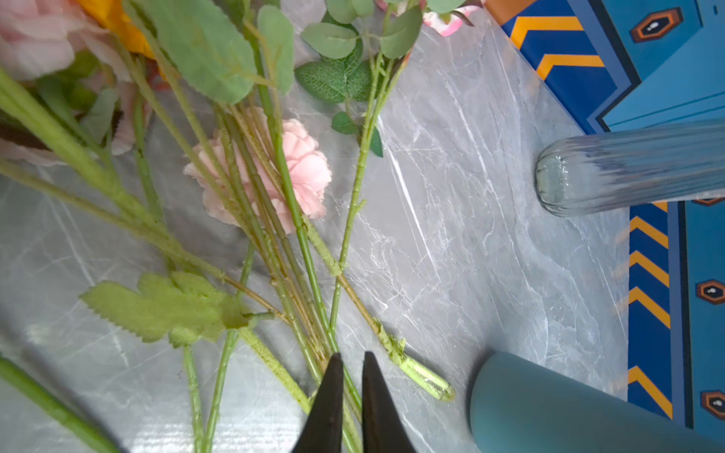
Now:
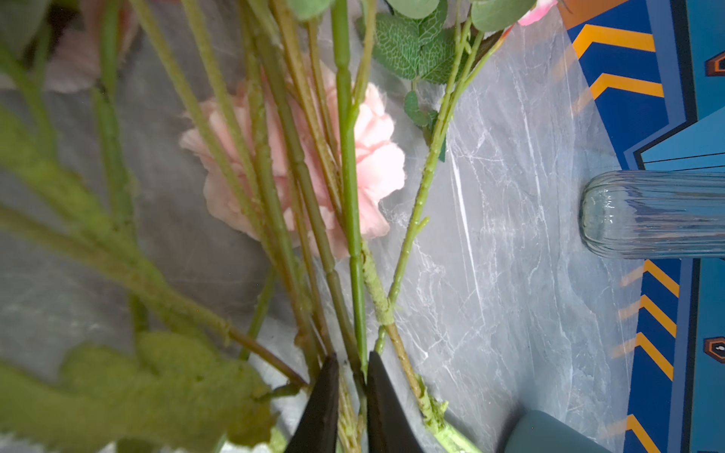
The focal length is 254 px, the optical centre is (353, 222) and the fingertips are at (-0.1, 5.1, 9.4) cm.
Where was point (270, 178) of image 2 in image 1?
[239, 185]
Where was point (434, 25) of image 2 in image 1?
[354, 60]
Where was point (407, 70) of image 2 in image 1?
[336, 97]
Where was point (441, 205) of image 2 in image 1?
[386, 190]
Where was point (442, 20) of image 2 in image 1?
[360, 56]
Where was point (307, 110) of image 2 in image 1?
[251, 143]
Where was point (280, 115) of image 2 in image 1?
[238, 148]
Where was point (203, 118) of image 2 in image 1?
[195, 156]
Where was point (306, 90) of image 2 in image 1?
[250, 131]
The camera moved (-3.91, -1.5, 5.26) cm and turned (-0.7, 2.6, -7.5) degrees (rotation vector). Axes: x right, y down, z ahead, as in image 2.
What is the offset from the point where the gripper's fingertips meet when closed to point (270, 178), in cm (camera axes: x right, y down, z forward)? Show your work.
Same point in image 1: (239, 185)
Lens distortion: small
Without the rotation = (239, 185) rotated by (0.7, -2.6, 7.5) degrees = (231, 165)
Shift in x = 231 - 270 = -39 px
Pixels from centre = 231 - 353 = -122 px
Depth = (focal length · move right - pixels from centre · move ahead) / shift = (254 · (-3.91) - (-122) · 5.26) / (-39) = (-993.14 - (-641.72)) / (-39) = -351.42 / (-39) = 9.0 cm
Right of the camera ≈ -2.9 cm
Down from the camera ≈ -1.4 cm
From the fingertips = (right, down, depth) - fingertips = (-2.9, -1.4, 9.0) - (-0.1, 5.1, 9.4) = (-2.8, -6.5, -0.4) cm
Would closing now pinch that exact spot? no
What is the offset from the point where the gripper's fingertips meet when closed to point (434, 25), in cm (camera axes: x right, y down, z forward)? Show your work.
Same point in image 1: (354, 60)
Lens distortion: small
Without the rotation = (354, 60) rotated by (0.7, -2.6, 7.5) degrees = (364, 57)
Shift in x = 364 - 434 = -70 px
Pixels from centre = 364 - 353 = 11 px
Depth = (focal length · move right - pixels from centre · move ahead) / shift = (254 · (-3.91) - 11 · 5.26) / (-70) = (-993.14 - 57.86) / (-70) = -1051 / (-70) = 15.0 cm
Right of the camera ≈ 4.8 cm
Down from the camera ≈ -10.9 cm
From the fingertips = (right, down, depth) - fingertips = (4.8, -10.9, 15.0) - (-0.1, 5.1, 9.4) = (4.9, -16.0, 5.6) cm
Would closing now pinch that exact spot? no
